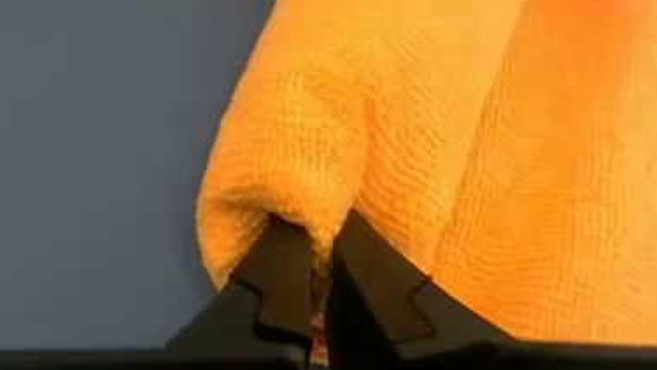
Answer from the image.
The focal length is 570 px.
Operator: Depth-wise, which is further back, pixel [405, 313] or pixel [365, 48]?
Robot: pixel [365, 48]
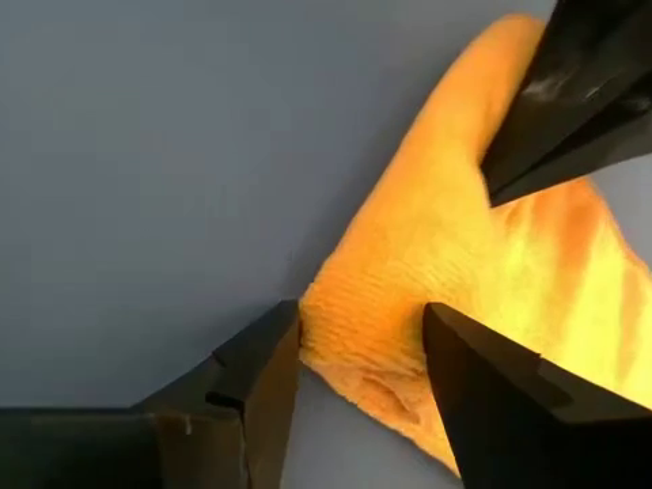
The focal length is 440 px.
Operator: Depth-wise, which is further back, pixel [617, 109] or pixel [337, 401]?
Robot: pixel [617, 109]
